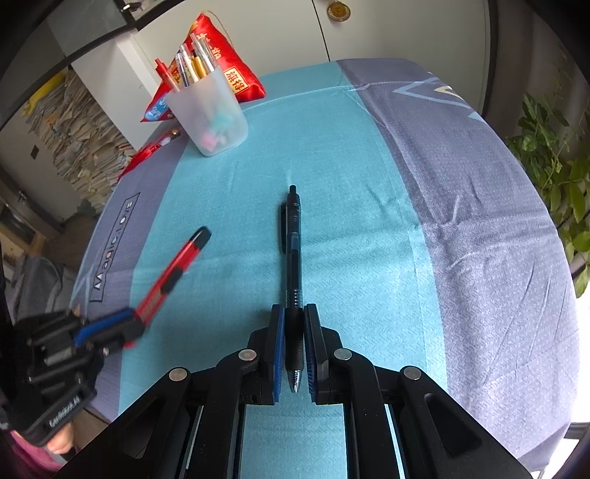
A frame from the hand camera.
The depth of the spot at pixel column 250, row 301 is 0.142 m.
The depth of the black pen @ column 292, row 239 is 0.146 m.
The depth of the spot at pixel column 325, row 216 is 0.157 m.
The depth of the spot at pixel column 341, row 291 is 0.129 m.
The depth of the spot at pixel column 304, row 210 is 0.164 m.
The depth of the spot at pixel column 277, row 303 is 0.136 m.
